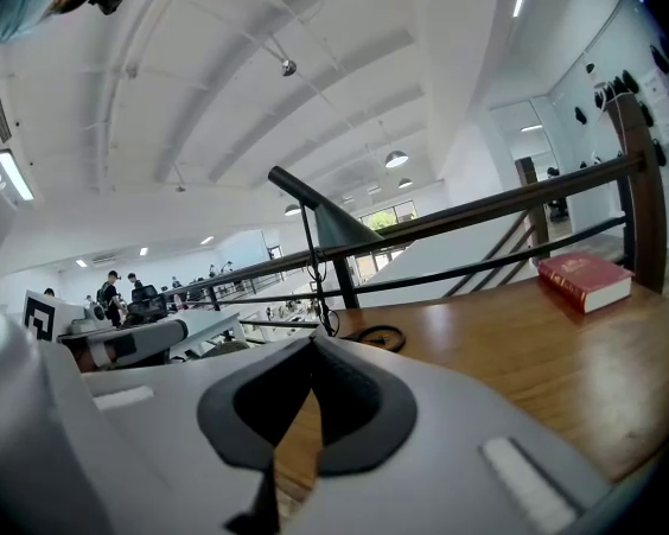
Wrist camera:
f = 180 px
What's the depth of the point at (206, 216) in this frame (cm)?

about 413.7 centimetres

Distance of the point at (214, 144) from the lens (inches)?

about 113.6 inches

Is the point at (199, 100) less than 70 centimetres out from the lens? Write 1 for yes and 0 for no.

0

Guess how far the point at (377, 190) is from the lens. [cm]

about 663.0 centimetres

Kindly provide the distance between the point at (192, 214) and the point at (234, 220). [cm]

about 126.8 centimetres

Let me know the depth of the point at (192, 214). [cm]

about 380.6 centimetres

